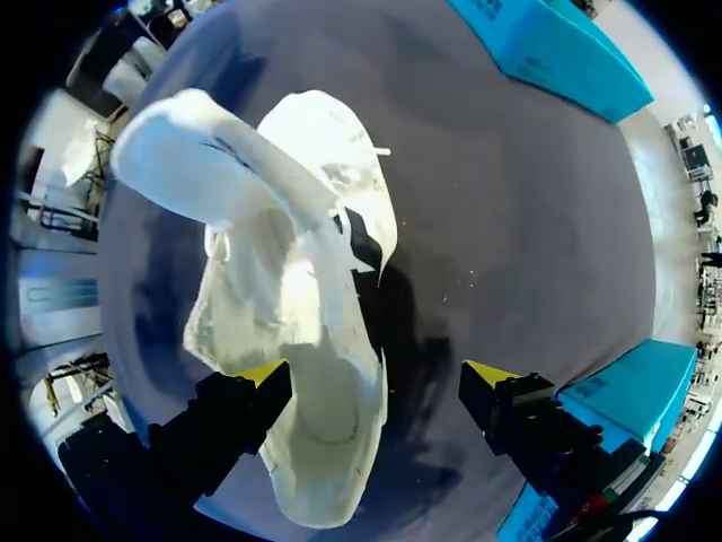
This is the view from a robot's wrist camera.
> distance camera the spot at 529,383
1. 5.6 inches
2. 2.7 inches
2
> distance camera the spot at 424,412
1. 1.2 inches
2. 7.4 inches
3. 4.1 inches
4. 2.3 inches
2
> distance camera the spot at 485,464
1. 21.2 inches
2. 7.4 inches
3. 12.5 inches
2
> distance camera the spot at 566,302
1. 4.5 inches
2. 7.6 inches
2
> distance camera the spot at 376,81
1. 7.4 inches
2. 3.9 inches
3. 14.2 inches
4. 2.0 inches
1
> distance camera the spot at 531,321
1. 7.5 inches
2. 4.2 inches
1
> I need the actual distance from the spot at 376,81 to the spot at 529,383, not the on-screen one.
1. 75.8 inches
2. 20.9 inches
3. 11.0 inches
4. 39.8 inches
3
